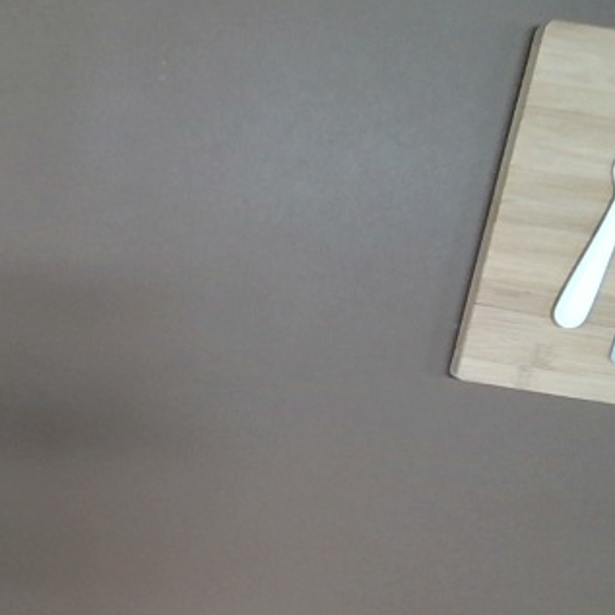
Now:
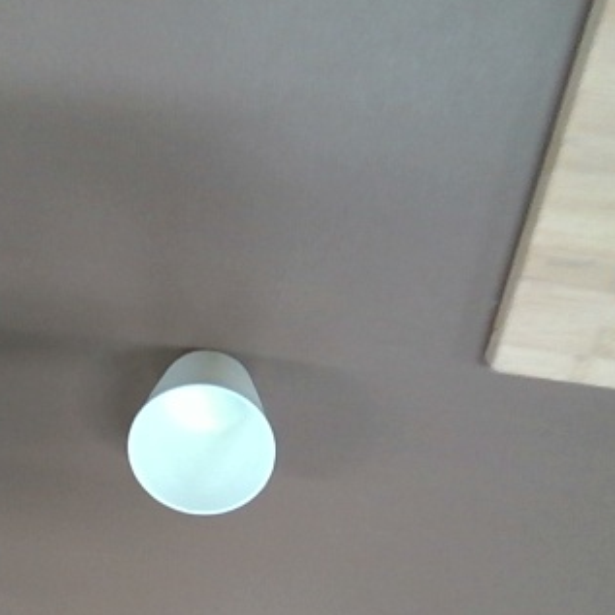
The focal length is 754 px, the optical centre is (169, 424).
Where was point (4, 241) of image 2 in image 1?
[69, 267]
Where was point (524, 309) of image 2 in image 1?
[478, 328]
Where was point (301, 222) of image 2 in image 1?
[306, 258]
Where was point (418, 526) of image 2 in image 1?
[399, 516]
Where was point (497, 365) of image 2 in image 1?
[460, 375]
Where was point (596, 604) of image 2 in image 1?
[548, 587]
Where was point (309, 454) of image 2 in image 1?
[310, 452]
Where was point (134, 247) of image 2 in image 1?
[174, 275]
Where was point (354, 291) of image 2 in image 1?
[346, 314]
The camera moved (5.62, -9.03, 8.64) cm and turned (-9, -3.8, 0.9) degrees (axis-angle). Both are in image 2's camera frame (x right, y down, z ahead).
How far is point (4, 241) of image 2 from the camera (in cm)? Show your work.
Match in image 1: (69, 267)
Lens distortion: small
With the camera's turn undone = (69, 267) rotated by (9, 3.8, -0.9) degrees = (113, 141)
Shift in x = 113 − 4 = 109 px
Pixels from centre = 113 − 169 = -56 px
Depth = (focal length × move right − pixels from centre × move ahead) / shift = (754 × 5.62 − (-56) × 8.64) / 109 = (4237.48 − (-483.84)) / 109 = 4721.32 / 109 = 43.3 cm
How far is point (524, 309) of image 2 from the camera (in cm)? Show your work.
Match in image 1: (478, 328)
Lens distortion: small
With the camera's turn undone = (478, 328) rotated by (9, 3.8, -0.9) degrees = (548, 193)
Shift in y = 193 − 309 = -116 px
Pixels from centre = 193 − 424 = -231 px
Depth = (focal length × move down − pixels from centre × move ahead) / shift = (754 × (-9.03) − (-231) × 8.64) / (-116) = (-6808.62 − (-1995.84)) / (-116) = -4812.78 / (-116) = 41.5 cm
